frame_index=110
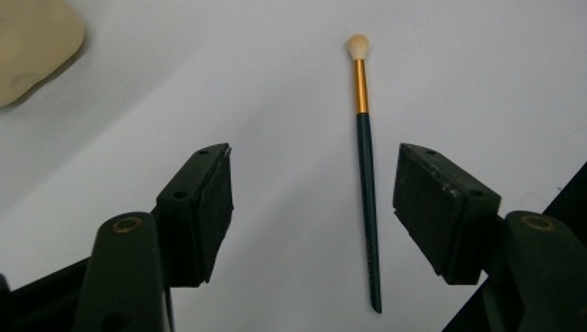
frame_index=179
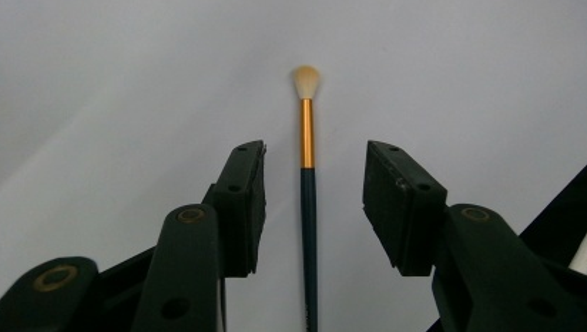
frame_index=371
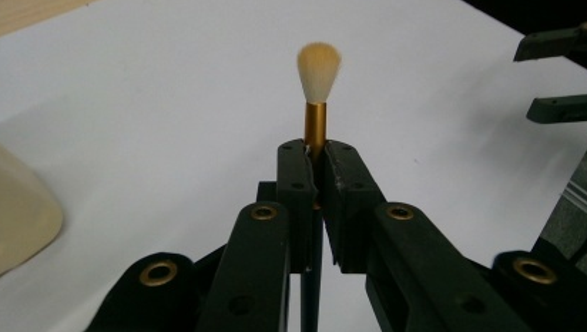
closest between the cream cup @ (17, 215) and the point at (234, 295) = the point at (234, 295)
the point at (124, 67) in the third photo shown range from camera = 306 mm
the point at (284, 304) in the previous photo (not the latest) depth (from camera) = 163 mm
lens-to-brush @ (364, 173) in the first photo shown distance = 175 mm
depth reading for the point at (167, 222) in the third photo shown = 238 mm
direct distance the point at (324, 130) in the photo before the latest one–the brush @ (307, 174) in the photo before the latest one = 26 mm
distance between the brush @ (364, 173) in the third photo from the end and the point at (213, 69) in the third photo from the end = 113 mm
